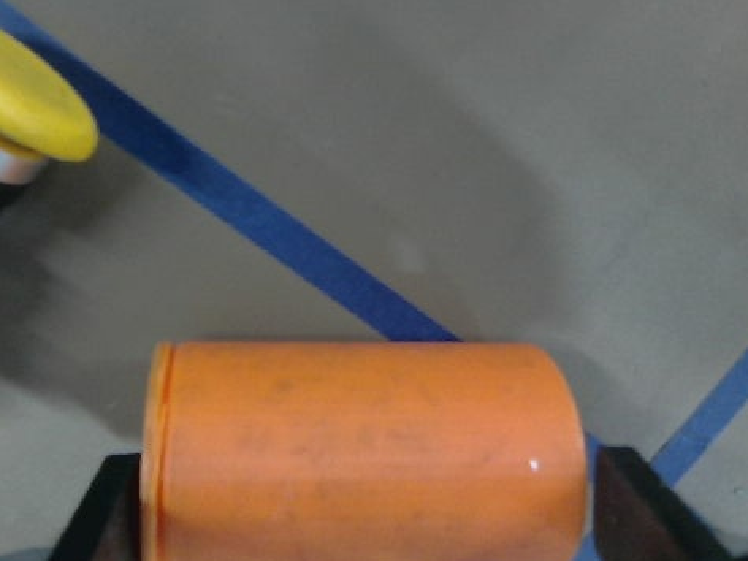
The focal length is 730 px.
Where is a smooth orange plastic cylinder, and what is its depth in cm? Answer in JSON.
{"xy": [300, 461], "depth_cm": 13.1}
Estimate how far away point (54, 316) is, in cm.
16.4
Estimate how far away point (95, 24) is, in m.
0.154
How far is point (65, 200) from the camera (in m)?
0.160
